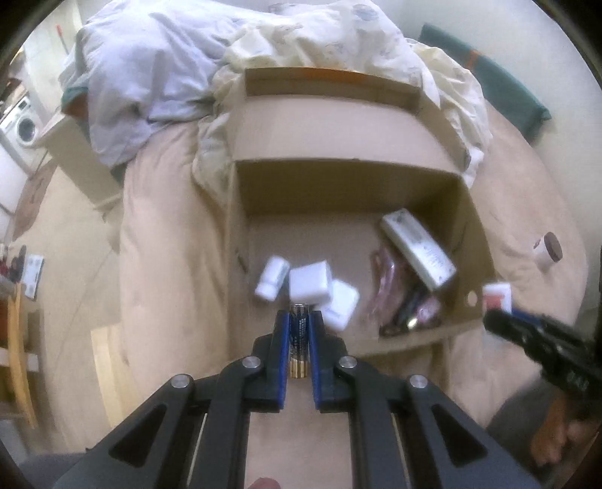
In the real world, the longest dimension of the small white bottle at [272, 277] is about five centimetres.
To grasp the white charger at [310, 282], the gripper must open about five centimetres.
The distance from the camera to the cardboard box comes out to twenty-three centimetres.
